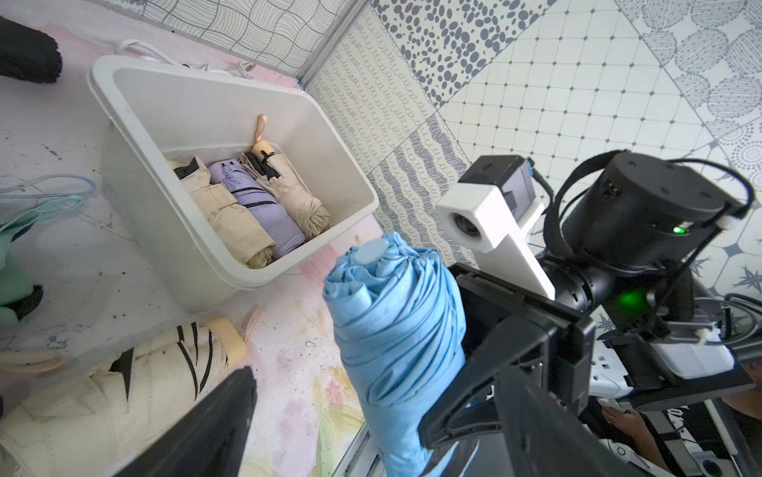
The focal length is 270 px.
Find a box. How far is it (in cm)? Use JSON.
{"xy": [198, 112], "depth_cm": 30.5}
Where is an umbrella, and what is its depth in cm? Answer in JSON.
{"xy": [395, 330], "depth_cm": 11.4}
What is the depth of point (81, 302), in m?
0.242
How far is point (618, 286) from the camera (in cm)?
21.9
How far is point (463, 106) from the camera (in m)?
0.627
